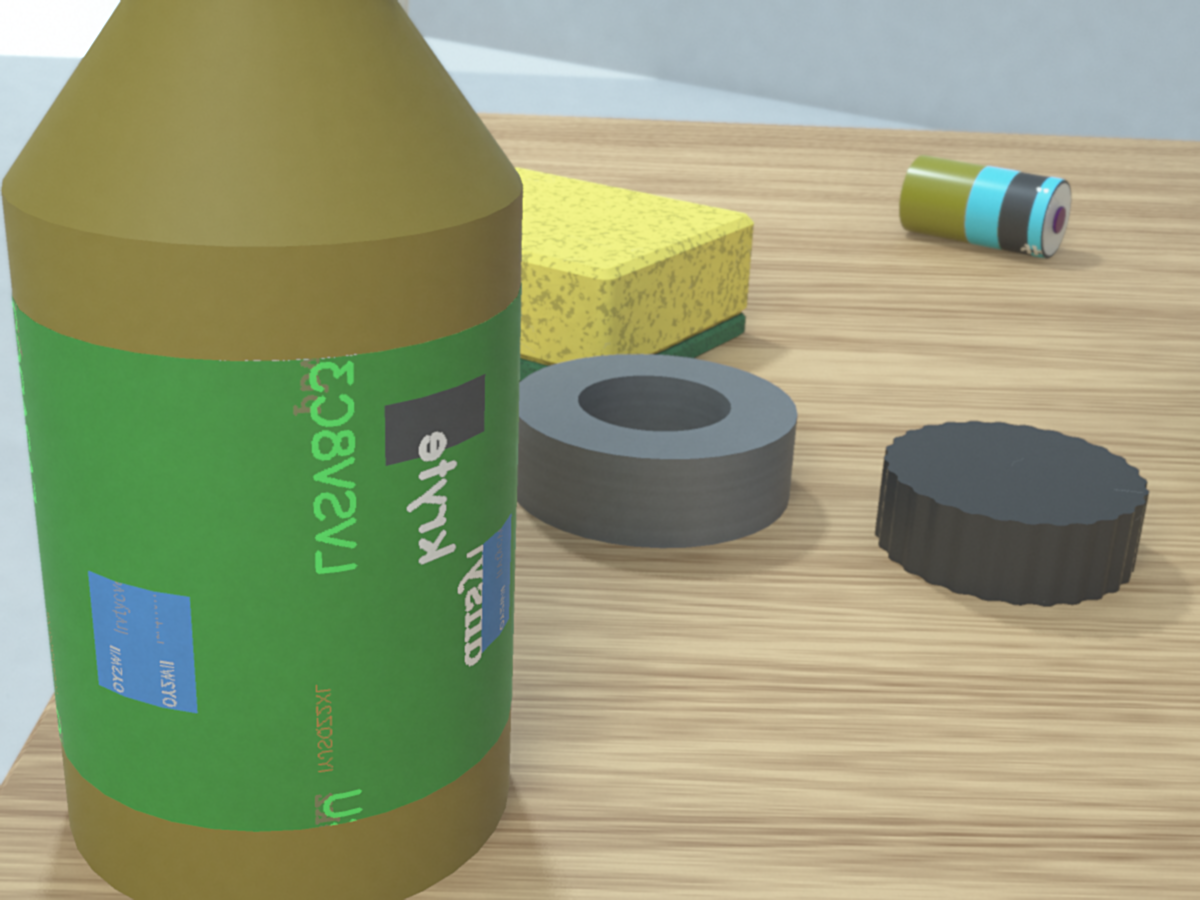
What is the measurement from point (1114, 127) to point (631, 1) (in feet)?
5.03

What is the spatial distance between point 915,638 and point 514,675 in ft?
0.24

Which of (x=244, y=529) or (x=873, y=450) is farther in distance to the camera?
(x=873, y=450)

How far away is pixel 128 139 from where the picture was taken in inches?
6.73

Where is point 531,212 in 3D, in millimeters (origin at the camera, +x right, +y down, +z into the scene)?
(-18, -62, 409)

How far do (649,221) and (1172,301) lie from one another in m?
0.17

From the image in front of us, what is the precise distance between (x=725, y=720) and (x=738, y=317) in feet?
0.63

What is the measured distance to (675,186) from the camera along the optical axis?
1.918ft

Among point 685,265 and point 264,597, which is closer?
point 264,597

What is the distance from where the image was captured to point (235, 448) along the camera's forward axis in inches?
6.91

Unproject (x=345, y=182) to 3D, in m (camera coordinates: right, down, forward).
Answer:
(-0.028, -0.029, 0.171)

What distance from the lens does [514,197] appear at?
19.1 centimetres

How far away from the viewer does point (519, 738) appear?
24.4 cm

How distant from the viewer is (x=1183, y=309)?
1.536 feet

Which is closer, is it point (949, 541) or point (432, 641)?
point (432, 641)

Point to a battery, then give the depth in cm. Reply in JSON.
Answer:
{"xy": [985, 206], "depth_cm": 50.8}

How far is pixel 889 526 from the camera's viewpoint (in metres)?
0.31

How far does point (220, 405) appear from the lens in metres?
0.17

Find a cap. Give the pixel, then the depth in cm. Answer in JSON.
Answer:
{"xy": [1010, 512], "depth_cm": 28.9}
